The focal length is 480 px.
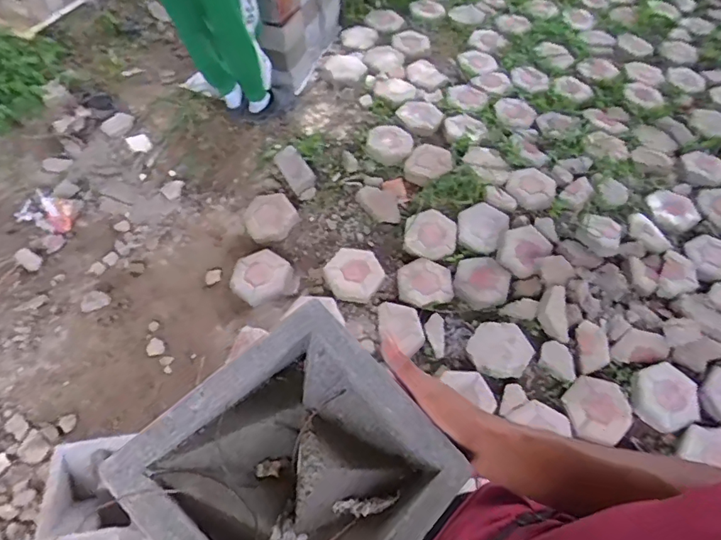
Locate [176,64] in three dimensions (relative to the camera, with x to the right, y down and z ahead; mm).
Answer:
(-903, -1017, 2461)

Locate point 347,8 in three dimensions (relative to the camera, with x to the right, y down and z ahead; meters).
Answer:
(-0.065, -1.391, 2.579)

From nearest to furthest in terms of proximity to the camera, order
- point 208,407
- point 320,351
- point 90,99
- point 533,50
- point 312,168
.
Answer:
point 208,407, point 320,351, point 312,168, point 90,99, point 533,50

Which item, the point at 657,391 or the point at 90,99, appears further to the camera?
the point at 90,99

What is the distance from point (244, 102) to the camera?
2157 mm

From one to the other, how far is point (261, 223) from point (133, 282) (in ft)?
1.735

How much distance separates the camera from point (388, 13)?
260.9 cm

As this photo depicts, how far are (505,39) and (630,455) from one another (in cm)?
258.2

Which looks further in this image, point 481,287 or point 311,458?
point 481,287

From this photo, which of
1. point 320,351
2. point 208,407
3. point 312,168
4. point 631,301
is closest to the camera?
point 208,407

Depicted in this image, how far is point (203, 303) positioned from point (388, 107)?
47.21 inches

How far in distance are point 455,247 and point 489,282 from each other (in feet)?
0.641

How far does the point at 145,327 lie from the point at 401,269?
95.1 centimetres

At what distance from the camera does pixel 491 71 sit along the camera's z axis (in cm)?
239.6

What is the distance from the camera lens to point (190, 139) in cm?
216.5

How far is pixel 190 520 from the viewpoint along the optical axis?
1.140 feet

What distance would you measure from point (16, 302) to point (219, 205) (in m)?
0.804

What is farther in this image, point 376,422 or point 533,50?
point 533,50

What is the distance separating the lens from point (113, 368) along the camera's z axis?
68.40 inches

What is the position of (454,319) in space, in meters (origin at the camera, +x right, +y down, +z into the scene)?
(0.345, 0.180, 1.734)

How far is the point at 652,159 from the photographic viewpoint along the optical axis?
2248 mm

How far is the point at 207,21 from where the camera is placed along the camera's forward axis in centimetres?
173.1

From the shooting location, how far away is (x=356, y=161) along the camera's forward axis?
6.643 feet
